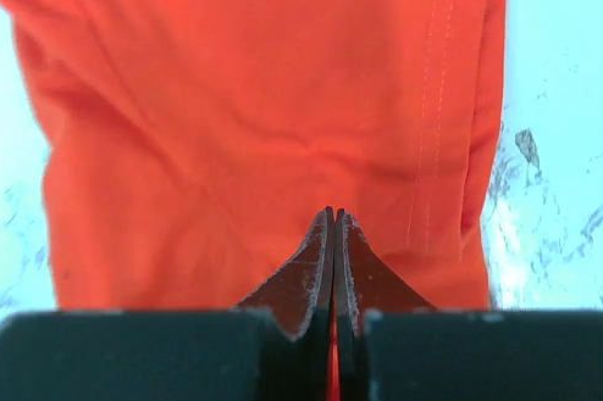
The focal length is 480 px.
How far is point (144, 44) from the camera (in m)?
0.198
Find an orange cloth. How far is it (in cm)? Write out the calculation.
Position in the image: (259, 45)
Endpoints: (27, 85), (502, 85)
Size in the image = 502 − 27 = 475 px
Actual size ≈ 19.8 cm
Distance = focal length × actual size ÷ size in the image = 480 × 19.8 ÷ 475 = 20.0 cm
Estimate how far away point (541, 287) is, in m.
0.191
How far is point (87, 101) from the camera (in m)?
0.200
